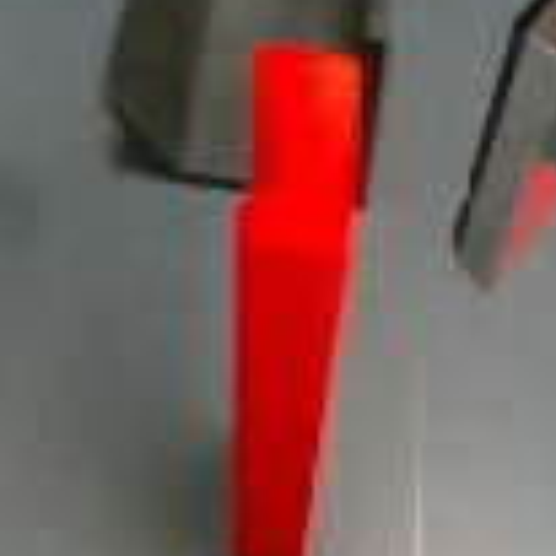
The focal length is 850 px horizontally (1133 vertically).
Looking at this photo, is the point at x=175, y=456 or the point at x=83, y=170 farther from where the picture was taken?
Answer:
the point at x=83, y=170
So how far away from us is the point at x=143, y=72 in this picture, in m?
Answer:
about 0.340 m
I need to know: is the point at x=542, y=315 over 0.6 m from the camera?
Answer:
no
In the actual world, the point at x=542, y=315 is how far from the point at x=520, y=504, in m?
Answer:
about 0.060 m
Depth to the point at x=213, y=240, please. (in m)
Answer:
about 0.343 m
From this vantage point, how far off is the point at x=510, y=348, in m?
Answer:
about 0.329 m
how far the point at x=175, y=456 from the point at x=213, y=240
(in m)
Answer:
about 0.070 m
